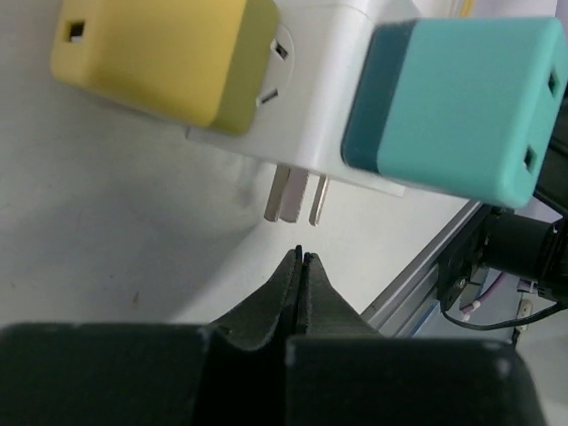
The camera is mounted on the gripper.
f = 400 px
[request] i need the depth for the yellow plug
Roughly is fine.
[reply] 87 mm or so.
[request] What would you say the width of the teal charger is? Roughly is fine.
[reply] Roughly 48 mm.
